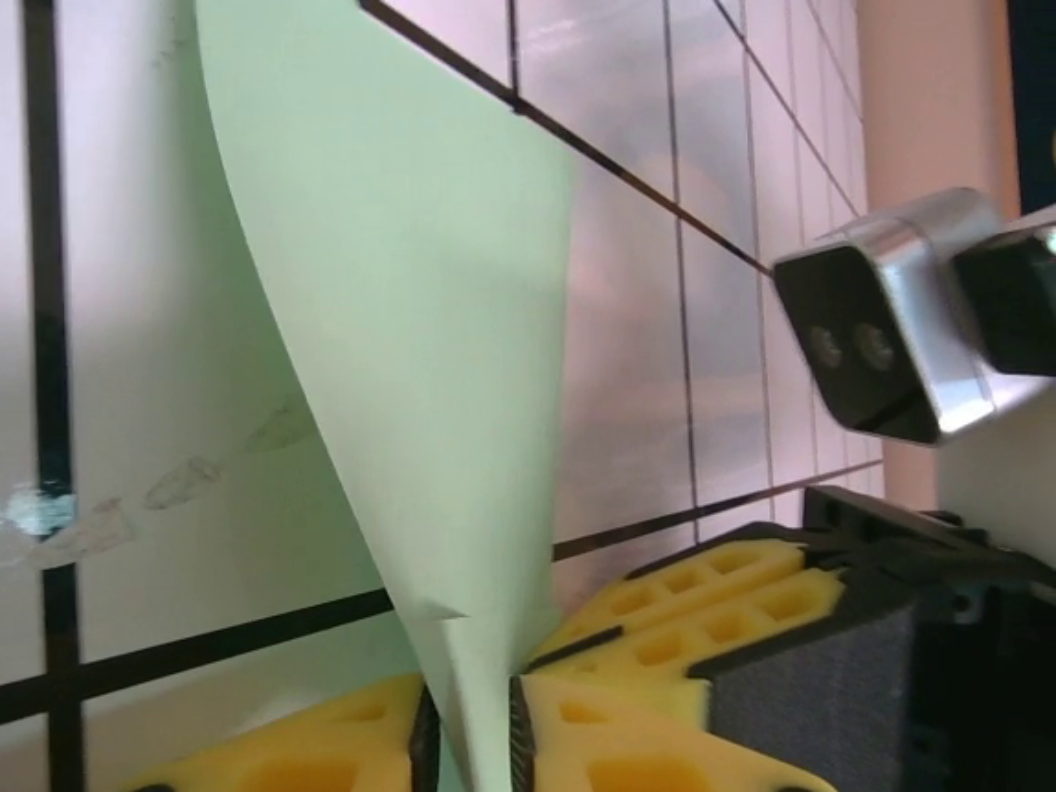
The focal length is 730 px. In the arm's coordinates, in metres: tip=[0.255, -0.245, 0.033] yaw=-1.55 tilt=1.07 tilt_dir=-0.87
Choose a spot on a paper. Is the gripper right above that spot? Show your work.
Paper: at (404, 204)
Spot straight below the gripper: (334, 684)
Error right in the picture ~ 0.012 m
Error up in the picture ~ 0.078 m
Picture right, in the arm's axes = (cos(yaw), sin(yaw)) = (cos(-1.55), sin(-1.55)) = (0.021, -1.000)
Picture up, in the arm's axes = (-sin(yaw), cos(yaw)) = (1.000, 0.021)
Move = error right * picture right + error up * picture up = 0.012 * (0.021, -1.000) + 0.078 * (1.000, 0.021) = (0.078, -0.010) m
Goal = tip + move = (0.255, -0.245) + (0.078, -0.010) = (0.333, -0.255) m
Distance to move = sqrt(0.078**2 + (-0.010)**2) = 0.079 m
Lined up (within 0.02 m)? 0.079 >= 0.02, so no
